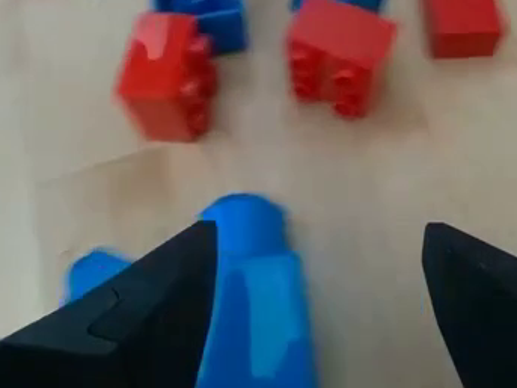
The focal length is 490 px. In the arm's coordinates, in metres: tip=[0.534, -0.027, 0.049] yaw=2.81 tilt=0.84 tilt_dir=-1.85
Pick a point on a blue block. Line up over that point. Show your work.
Blue block: pixel (253, 304)
Where the gripper would land: (324, 298)
Offset right in the image ≈ -0.017 m
Offset up in the image ≈ -0.008 m
Image right, in the arm's axes = (cos(yaw), sin(yaw)) = (cos(2.81), sin(2.81)) = (-0.946, 0.326)
Image up, in the arm's axes = (-sin(yaw), cos(yaw)) = (-0.326, -0.946)
Move = offset right · image right + offset up · image up = -0.017 · (-0.946, 0.326) + (-0.008) · (-0.326, -0.946) = (0.019, 0.002) m
Target = tip + move = (0.534, -0.027) + (0.019, 0.002) = (0.553, -0.025) m
Distance to move = √(0.019² + 0.002²) = 0.019 m
Lined up before the move (within 0.02 m)? 0.019 < 0.02, so yes
